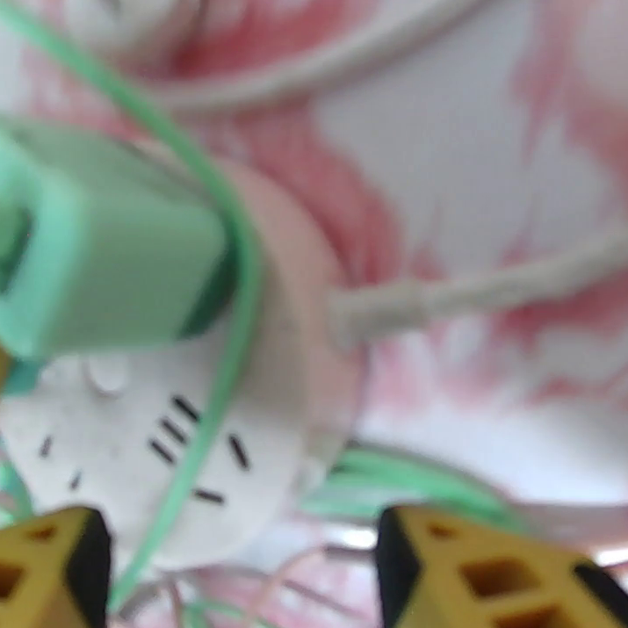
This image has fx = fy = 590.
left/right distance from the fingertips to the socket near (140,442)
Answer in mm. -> That's 25 mm left.
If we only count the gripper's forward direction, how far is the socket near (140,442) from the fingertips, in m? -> I'd say 0.033 m.
